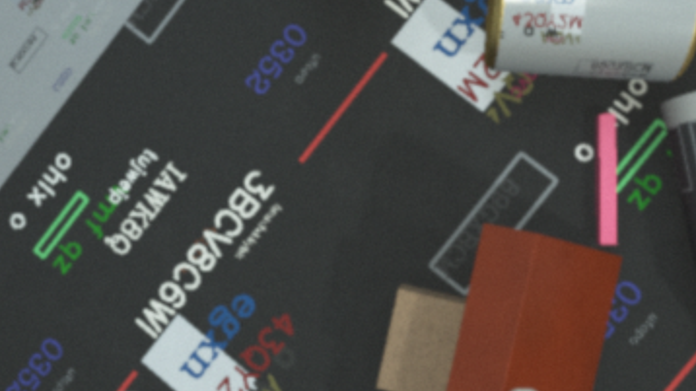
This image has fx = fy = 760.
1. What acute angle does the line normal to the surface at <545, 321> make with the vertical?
52 degrees.
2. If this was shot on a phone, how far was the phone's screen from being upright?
84 degrees.
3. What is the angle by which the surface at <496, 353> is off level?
38 degrees.
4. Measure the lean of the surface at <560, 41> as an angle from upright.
46 degrees.
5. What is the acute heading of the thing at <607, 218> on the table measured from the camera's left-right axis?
90 degrees.
